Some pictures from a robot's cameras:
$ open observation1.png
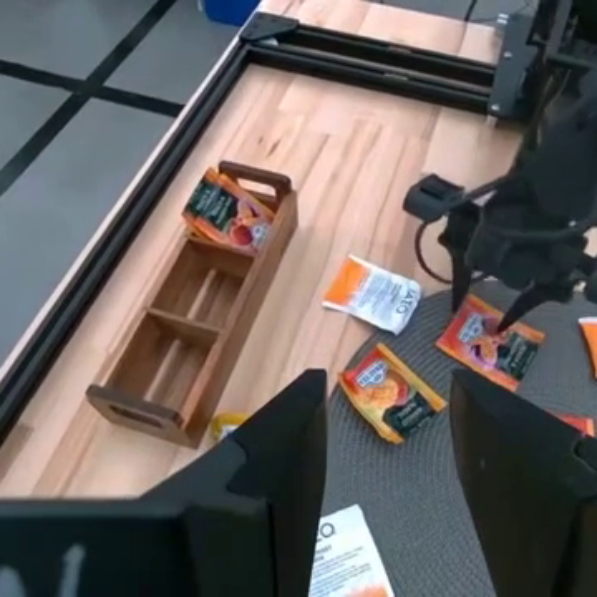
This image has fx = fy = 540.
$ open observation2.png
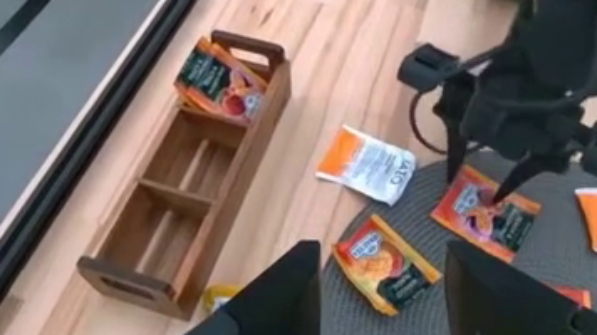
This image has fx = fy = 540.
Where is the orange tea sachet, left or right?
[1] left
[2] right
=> 2
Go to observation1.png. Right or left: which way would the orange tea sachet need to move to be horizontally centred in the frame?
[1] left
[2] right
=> 1
